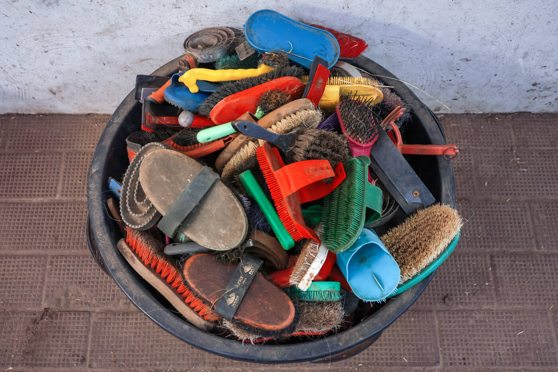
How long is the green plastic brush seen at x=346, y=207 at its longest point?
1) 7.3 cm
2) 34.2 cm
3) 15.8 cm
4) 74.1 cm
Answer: 3
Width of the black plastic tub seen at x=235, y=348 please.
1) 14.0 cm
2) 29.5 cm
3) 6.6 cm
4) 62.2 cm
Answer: 4
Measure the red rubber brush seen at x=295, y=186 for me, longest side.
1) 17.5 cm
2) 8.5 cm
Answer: 1
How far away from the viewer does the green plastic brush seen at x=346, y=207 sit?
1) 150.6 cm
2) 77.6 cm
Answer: 2
